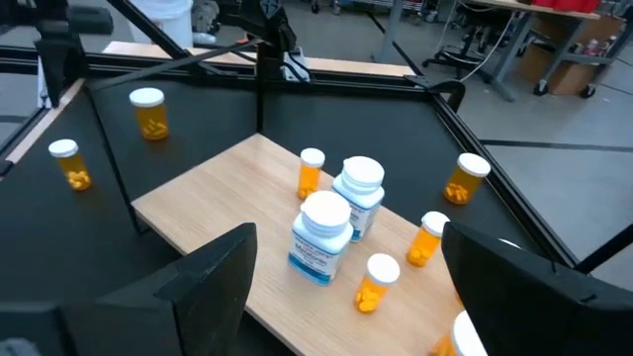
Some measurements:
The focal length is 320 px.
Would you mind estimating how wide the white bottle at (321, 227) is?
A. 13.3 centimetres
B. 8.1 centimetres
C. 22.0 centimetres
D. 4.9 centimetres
D.
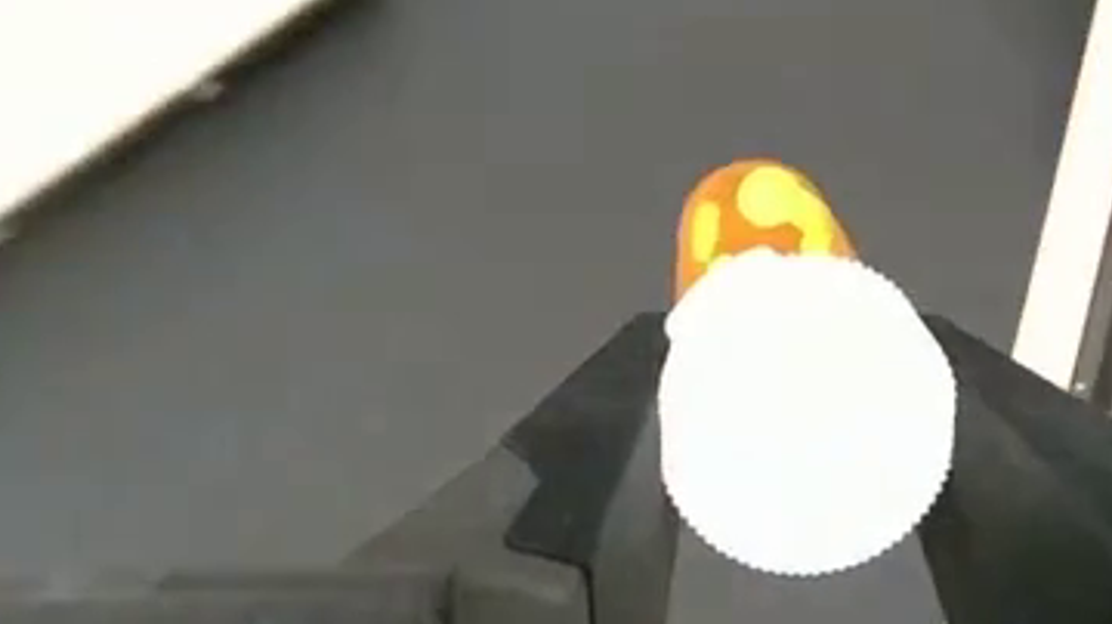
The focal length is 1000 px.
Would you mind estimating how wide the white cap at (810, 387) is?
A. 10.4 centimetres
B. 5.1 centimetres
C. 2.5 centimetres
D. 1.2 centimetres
C.
